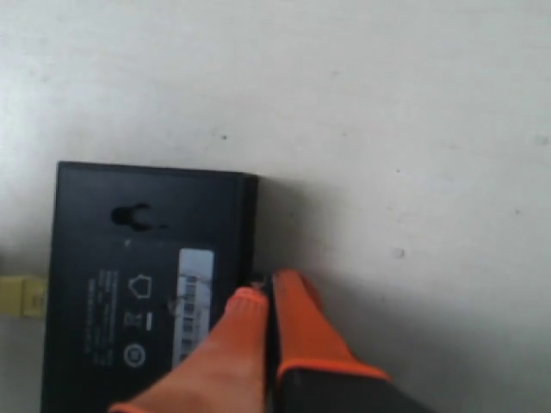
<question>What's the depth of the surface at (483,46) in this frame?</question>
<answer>About 12.2 centimetres.</answer>
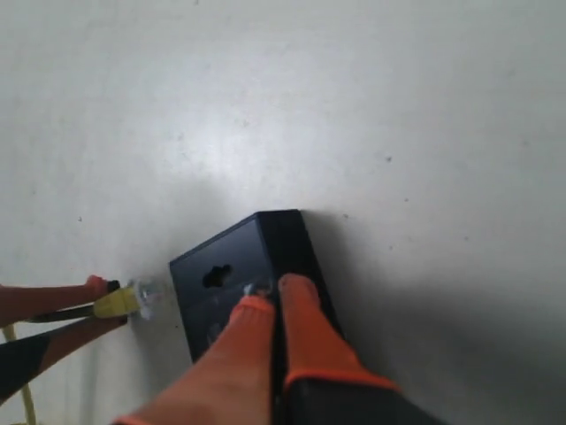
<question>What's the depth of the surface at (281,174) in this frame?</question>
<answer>About 16.4 centimetres.</answer>
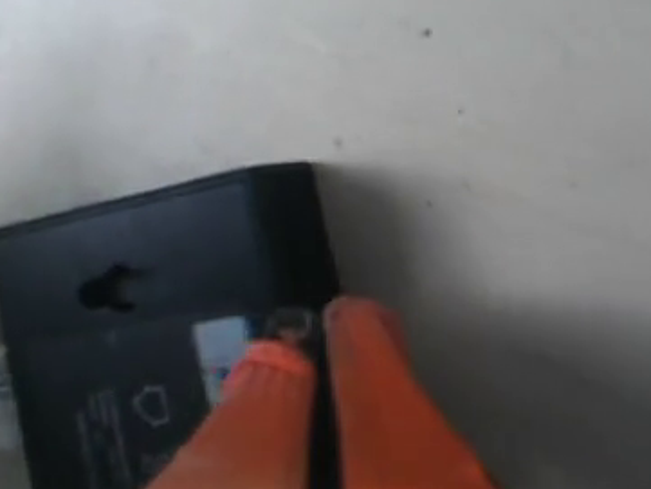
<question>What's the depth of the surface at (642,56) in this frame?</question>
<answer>About 12.5 centimetres.</answer>
